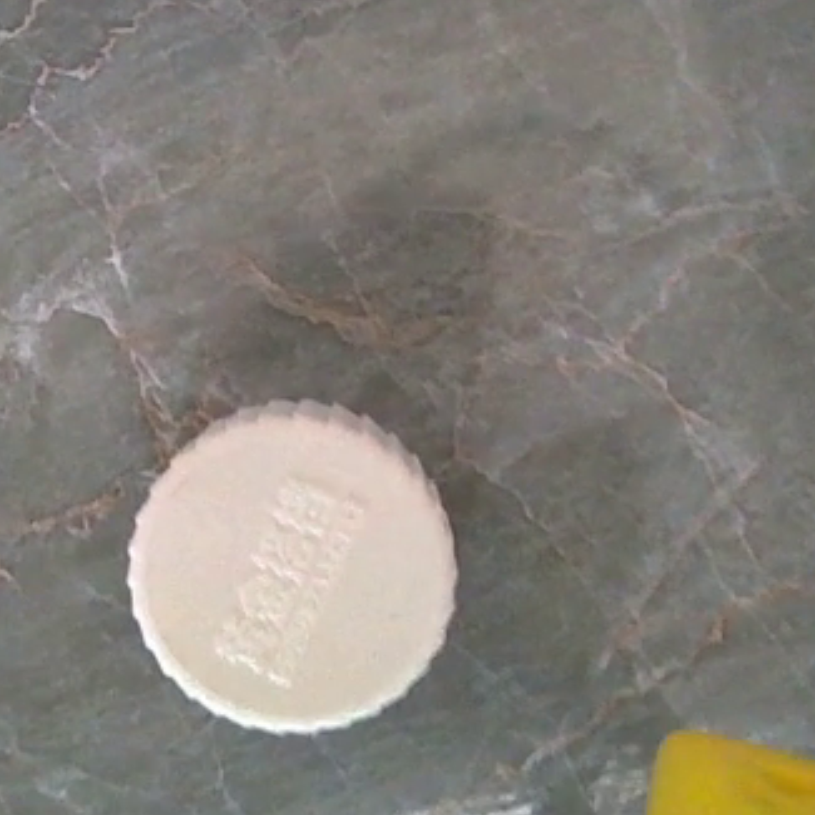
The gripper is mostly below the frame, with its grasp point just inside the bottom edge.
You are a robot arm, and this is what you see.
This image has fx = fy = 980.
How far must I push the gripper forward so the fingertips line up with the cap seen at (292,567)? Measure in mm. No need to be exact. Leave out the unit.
32
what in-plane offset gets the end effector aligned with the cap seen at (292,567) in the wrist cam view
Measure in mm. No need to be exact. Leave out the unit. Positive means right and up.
(-1, 2)
